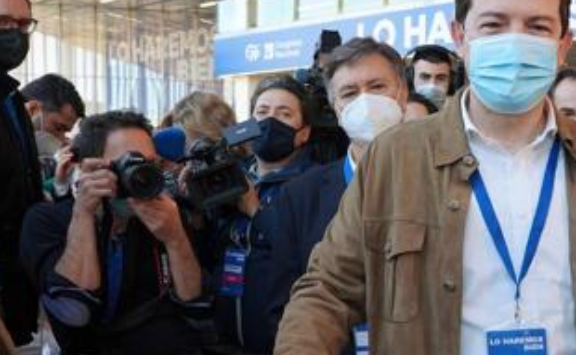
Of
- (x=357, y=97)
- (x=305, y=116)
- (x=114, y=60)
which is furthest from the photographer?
(x=114, y=60)

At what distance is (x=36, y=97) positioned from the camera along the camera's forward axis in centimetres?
439

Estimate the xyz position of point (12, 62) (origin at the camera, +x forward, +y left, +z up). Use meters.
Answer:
(2.93, 0.94, 0.40)

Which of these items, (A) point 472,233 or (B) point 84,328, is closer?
(A) point 472,233

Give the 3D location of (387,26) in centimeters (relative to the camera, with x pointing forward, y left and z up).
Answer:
(1217, -153, 230)

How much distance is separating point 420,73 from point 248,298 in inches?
61.1

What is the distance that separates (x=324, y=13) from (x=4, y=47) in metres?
10.8

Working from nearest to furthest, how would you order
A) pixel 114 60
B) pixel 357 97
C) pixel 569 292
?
pixel 569 292 → pixel 357 97 → pixel 114 60

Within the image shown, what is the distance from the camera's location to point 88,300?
2109 millimetres

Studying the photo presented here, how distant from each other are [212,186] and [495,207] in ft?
3.53

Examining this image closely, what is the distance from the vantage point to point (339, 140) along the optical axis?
260 centimetres

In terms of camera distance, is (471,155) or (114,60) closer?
(471,155)

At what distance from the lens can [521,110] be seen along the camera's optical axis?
142cm

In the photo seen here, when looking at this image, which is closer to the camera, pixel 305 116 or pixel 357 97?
pixel 357 97

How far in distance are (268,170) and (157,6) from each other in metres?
26.1

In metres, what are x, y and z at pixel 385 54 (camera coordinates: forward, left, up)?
(2.21, -0.27, 0.34)

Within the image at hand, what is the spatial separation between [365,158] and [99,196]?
910 millimetres

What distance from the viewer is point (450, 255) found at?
1.33 metres

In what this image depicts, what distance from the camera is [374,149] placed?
1.47m

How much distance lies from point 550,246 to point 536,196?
10cm

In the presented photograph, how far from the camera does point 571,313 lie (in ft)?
4.34

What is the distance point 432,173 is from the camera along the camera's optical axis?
4.62ft

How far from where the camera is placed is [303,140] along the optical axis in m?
2.57
